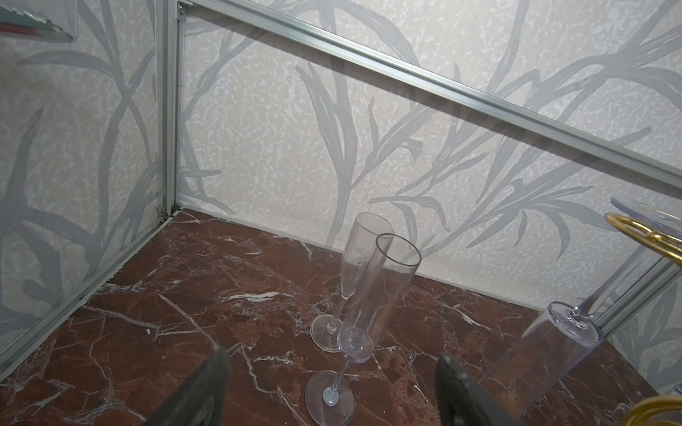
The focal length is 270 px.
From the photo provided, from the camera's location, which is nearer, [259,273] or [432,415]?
[432,415]

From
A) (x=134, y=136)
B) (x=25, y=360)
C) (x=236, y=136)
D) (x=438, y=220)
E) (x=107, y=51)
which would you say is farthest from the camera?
(x=438, y=220)

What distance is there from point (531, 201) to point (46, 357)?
87.9cm

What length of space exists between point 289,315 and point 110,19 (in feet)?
1.603

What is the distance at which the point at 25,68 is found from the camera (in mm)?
280

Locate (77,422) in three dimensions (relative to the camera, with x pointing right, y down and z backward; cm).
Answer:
(-27.1, 20.1, -26.0)

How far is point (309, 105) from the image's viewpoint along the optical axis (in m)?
0.546

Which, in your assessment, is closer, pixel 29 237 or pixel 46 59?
pixel 46 59

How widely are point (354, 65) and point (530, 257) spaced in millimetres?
625

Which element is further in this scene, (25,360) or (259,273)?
(259,273)

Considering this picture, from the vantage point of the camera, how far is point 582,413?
0.495 m

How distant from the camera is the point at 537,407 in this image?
0.472 metres

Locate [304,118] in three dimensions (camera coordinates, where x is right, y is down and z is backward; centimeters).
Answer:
(-7.8, -18.3, -55.6)

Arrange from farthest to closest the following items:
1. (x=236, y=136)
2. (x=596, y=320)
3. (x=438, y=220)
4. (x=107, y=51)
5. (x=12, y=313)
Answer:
(x=596, y=320) > (x=438, y=220) > (x=236, y=136) > (x=107, y=51) > (x=12, y=313)

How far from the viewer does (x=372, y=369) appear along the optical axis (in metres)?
0.425

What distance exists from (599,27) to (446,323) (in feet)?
1.890

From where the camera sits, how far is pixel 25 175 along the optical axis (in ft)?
1.002

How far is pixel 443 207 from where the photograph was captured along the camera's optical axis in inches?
25.61

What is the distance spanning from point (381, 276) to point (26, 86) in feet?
1.414

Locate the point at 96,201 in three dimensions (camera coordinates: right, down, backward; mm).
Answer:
(-400, -18, -421)

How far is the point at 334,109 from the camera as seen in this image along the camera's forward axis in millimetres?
550

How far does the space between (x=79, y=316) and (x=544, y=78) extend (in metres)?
0.846

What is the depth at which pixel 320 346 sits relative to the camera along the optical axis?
42.5cm
